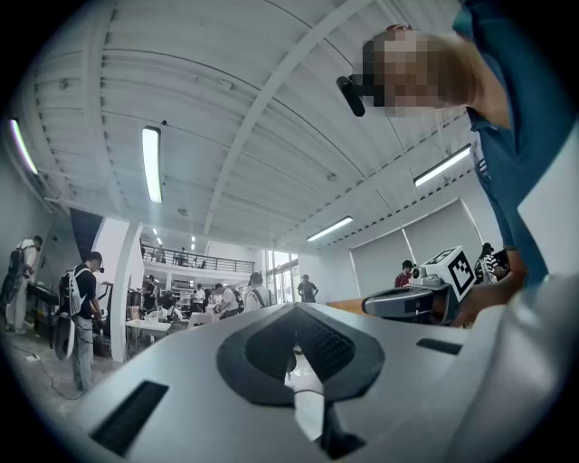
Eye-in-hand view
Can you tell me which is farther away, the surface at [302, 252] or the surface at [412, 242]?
Farther: the surface at [302, 252]
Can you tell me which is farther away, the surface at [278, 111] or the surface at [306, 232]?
Farther: the surface at [306, 232]
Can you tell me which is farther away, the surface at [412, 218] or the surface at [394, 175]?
Farther: the surface at [412, 218]
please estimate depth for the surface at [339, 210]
Somewhere near 2.65m.
